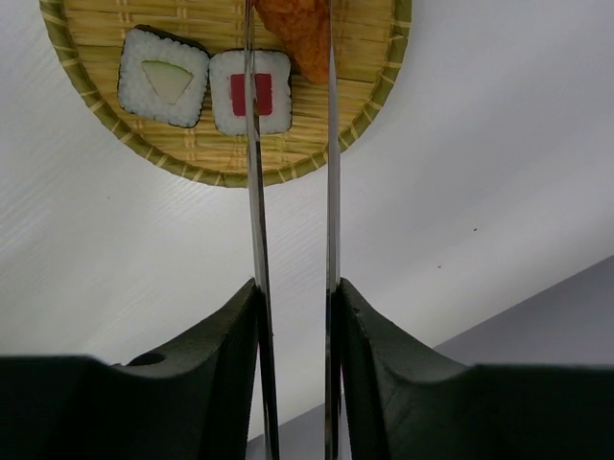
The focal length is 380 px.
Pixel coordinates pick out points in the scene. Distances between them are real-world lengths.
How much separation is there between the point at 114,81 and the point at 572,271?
39.8 cm

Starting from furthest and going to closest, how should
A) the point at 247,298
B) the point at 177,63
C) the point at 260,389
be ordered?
the point at 260,389 > the point at 177,63 > the point at 247,298

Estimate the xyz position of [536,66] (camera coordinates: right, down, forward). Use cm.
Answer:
(14.3, -10.4, 23.2)

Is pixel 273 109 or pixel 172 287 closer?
pixel 273 109

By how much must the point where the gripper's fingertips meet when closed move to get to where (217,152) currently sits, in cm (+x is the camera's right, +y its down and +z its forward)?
(-5.0, -6.9, 7.7)

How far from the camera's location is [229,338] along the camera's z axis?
0.288 feet

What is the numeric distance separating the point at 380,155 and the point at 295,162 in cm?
6.1

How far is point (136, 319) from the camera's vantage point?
318mm

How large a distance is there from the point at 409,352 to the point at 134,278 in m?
0.264

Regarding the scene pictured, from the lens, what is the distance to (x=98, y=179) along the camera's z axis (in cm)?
24.3

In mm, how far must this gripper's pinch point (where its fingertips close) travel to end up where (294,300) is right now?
180

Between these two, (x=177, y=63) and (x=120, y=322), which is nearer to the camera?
(x=177, y=63)

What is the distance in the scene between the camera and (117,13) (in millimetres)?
183

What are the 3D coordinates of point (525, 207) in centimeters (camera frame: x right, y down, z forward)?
(17.3, -2.0, 29.5)

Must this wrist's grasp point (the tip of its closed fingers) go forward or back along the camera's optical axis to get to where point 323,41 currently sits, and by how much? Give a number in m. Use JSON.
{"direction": "forward", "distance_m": 0.034}

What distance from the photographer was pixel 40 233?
26.1cm

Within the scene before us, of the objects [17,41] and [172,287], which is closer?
[17,41]

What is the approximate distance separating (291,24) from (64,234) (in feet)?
0.694

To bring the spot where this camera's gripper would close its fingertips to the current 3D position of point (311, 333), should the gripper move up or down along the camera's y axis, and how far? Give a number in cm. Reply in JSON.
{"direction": "down", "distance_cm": 7.4}

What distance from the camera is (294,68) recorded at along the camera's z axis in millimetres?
206

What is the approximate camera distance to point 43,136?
0.224m

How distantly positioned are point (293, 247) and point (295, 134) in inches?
3.80

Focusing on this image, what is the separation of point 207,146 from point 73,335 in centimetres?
22.3

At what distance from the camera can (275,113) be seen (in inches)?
7.85

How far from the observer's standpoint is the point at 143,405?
46mm

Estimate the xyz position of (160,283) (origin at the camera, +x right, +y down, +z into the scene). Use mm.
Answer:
(-116, 40, 298)

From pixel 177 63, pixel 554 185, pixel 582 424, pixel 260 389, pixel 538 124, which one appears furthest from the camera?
pixel 260 389
